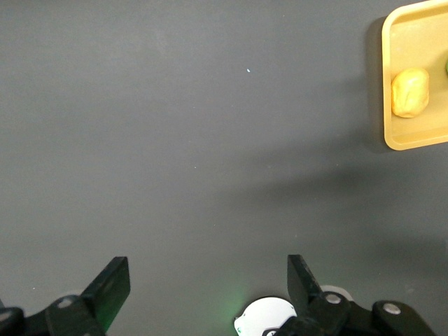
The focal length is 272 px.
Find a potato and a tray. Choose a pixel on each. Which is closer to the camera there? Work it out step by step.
Potato: pixel (409, 91), depth ≈ 49.9 cm
Tray: pixel (420, 136), depth ≈ 55.9 cm
Compare the depths: 49.9 < 55.9
Closer: potato
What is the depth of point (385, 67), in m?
0.506
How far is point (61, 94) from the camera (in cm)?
53.6
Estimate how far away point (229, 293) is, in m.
0.677
